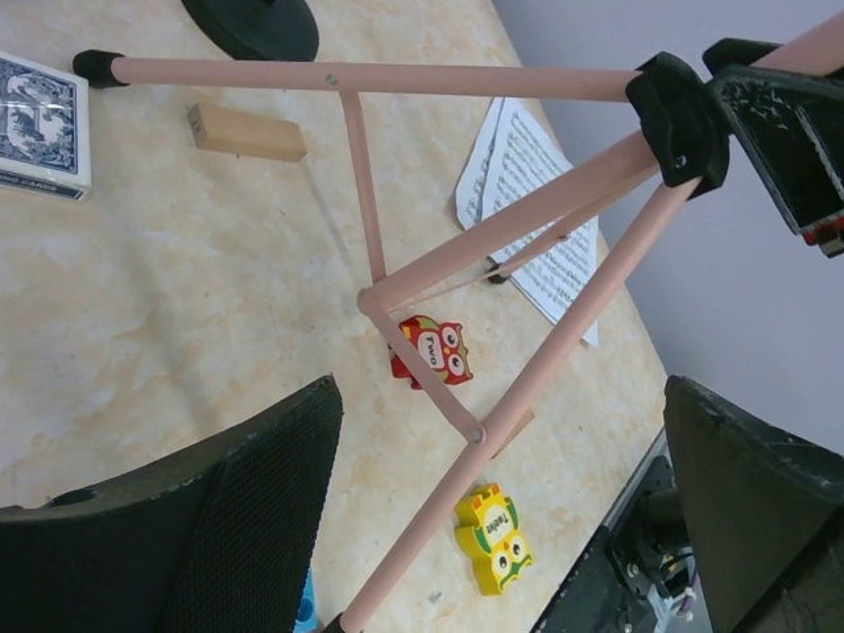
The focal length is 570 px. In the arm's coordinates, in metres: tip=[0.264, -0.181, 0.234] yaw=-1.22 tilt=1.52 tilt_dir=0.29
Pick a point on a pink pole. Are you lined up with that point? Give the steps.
Pink pole: at (293, 75)
Going straight down, the gripper lands at: (166, 537)
Error right in the picture ~ -0.051 m (measured in the arm's xy plane; from this camera angle, the point appears right of the landing spot)
Error up in the picture ~ 0.188 m
Picture right, in the arm's axes = (cos(yaw), sin(yaw)) = (cos(-1.22), sin(-1.22)) = (0.344, -0.939)
Picture up, in the arm's axes = (-sin(yaw), cos(yaw)) = (0.939, 0.344)
Move = error right * picture right + error up * picture up = -0.051 * (0.344, -0.939) + 0.188 * (0.939, 0.344) = (0.159, 0.113) m
Target = tip + move = (0.264, -0.181) + (0.159, 0.113) = (0.423, -0.068) m
Length of the move = sqrt(0.159**2 + 0.113**2) = 0.195 m
Lined up (within 0.02 m)? 0.195 >= 0.02, so no
